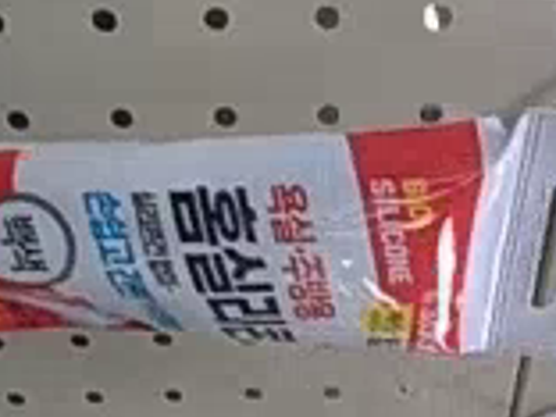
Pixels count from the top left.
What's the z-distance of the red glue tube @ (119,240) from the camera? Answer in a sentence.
The range from the camera to the red glue tube @ (119,240) is 4.8 inches.
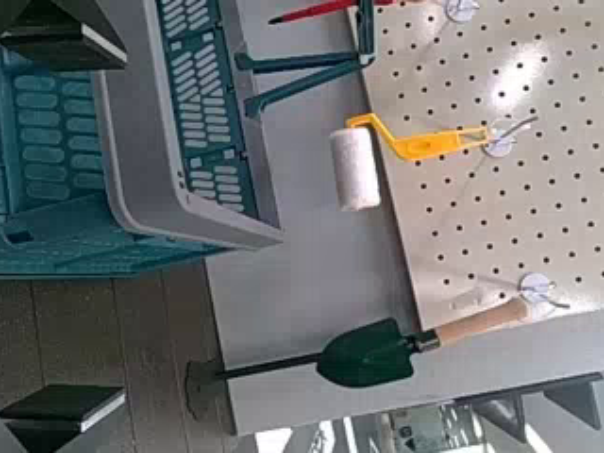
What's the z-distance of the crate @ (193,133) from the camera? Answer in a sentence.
The range from the camera to the crate @ (193,133) is 15.5 inches.
